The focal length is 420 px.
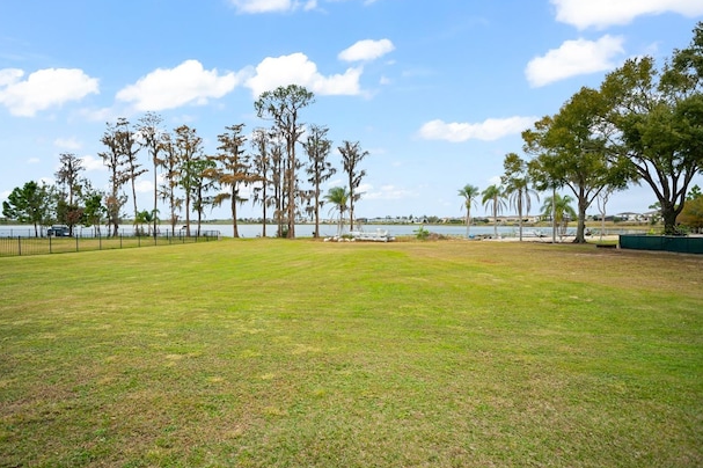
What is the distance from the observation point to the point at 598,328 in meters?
7.75

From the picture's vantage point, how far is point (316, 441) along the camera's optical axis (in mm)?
3730

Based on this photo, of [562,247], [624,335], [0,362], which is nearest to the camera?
[0,362]

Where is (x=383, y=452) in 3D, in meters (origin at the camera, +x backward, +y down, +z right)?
(-3.59, 1.85, 0.27)

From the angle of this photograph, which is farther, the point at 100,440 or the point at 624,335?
the point at 624,335

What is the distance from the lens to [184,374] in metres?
5.21

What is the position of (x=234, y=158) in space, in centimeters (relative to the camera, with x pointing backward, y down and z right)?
(-4785, -868, -1339)

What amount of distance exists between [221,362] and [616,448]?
4525 millimetres

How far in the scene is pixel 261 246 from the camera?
31486 millimetres

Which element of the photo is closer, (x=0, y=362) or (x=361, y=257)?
(x=0, y=362)

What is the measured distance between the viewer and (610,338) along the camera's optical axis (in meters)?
7.07

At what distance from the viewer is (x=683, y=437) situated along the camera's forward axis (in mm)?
3915

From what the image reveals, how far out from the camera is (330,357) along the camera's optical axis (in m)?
5.93

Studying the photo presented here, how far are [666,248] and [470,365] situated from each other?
25611mm

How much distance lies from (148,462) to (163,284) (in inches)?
396

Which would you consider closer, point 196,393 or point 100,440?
point 100,440

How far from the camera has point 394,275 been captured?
48.2 feet

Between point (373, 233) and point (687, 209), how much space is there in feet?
137

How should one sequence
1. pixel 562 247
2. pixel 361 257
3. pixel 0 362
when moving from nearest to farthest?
pixel 0 362 → pixel 361 257 → pixel 562 247

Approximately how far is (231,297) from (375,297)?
3639mm

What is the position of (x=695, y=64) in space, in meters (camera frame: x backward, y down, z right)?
(-22.57, -9.02, 18.28)

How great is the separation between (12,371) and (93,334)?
1.72m

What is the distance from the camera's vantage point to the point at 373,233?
40.7 metres
